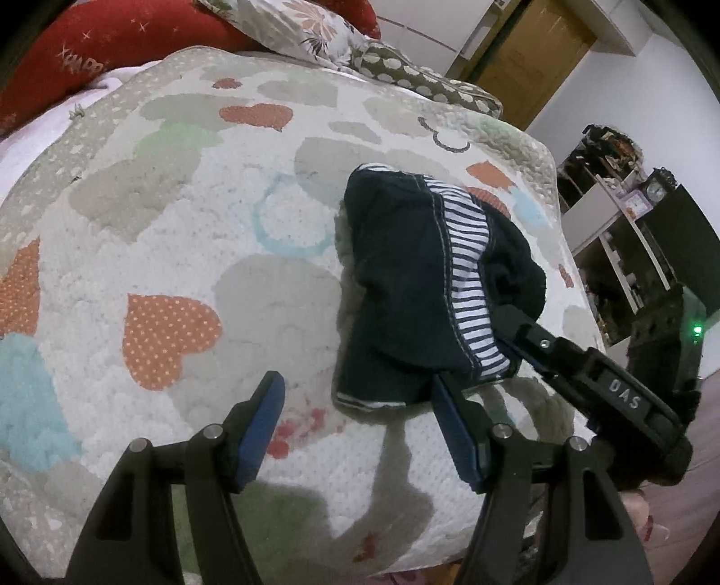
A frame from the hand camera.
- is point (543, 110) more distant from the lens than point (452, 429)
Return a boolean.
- True
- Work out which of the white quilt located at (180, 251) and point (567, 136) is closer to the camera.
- The white quilt located at (180, 251).
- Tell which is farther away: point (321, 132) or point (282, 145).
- Point (321, 132).
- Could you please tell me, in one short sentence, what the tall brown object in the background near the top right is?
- It is a wooden door.
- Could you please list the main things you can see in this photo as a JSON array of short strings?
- ["patterned quilt", "dark garment with striped panel", "red pillow", "floral pillow", "dotted pillow", "wooden door", "cluttered shelf", "black gripper"]
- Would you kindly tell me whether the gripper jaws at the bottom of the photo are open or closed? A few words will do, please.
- Open, holding nothing
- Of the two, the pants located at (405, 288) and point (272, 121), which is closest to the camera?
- The pants located at (405, 288).
